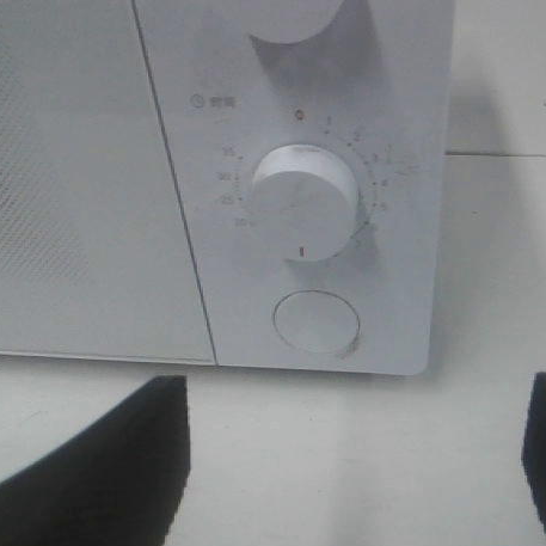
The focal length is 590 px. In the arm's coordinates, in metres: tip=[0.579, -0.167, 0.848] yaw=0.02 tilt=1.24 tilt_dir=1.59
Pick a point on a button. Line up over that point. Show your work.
Button: at (318, 321)
Going straight down, the gripper lands: below the picture
Gap right in the picture ≈ -0.012 m
Gap up in the picture ≈ 0.101 m
Picture right, in the arm's axes = (cos(yaw), sin(yaw)) = (cos(0.02), sin(0.02)) = (1.000, 0.020)
Picture up, in the arm's axes = (-sin(yaw), cos(yaw)) = (-0.020, 1.000)
Move = gap right × picture right + gap up × picture up = -0.012 × (1.000, 0.020) + 0.101 × (-0.020, 1.000) = (-0.014, 0.101) m
Goal = tip + move = (0.579, -0.167) + (-0.014, 0.101) = (0.565, -0.066) m
Length of the move = √((-0.014)² + 0.101²) = 0.102 m
Already lined up (within 0.02 m)? 0.102 ≥ 0.02, so no
